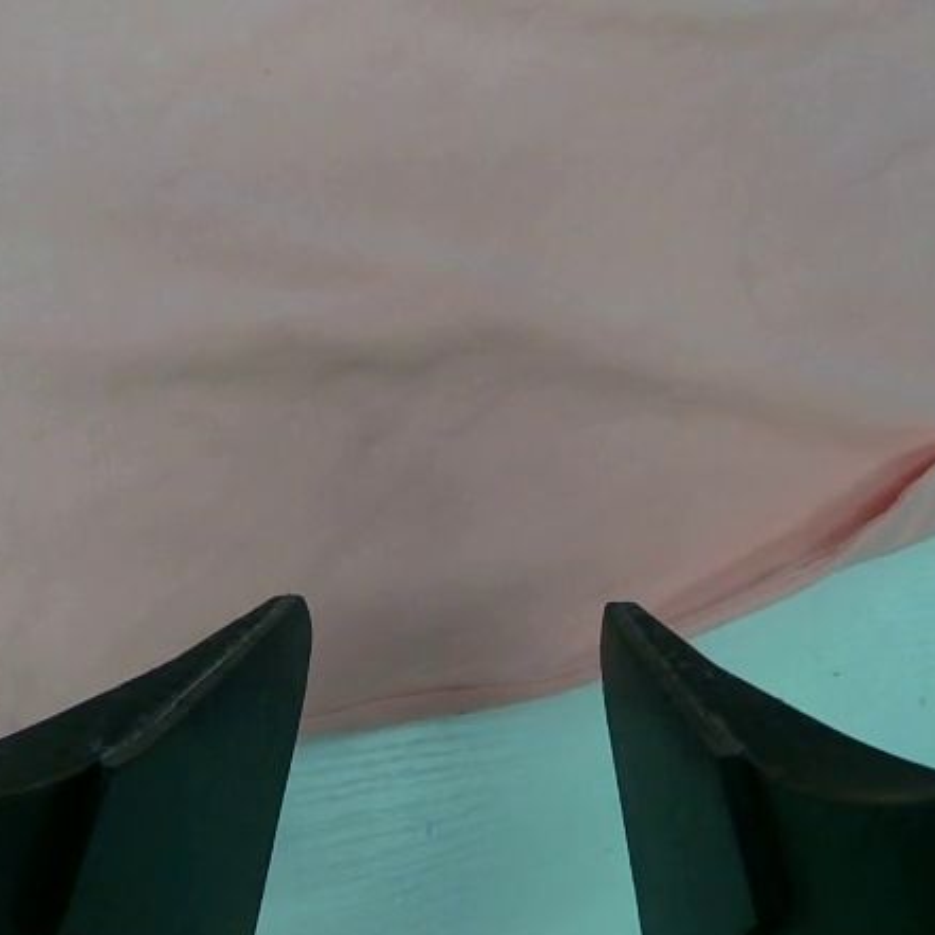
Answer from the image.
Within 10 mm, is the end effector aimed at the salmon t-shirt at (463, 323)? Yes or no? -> No.
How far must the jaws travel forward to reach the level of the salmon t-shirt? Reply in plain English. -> Roughly 112 mm.
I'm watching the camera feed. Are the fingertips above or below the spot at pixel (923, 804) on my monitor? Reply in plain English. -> In the picture, the fingertips are above the spot at pixel (923, 804).
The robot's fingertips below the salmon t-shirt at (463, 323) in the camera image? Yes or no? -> Yes.
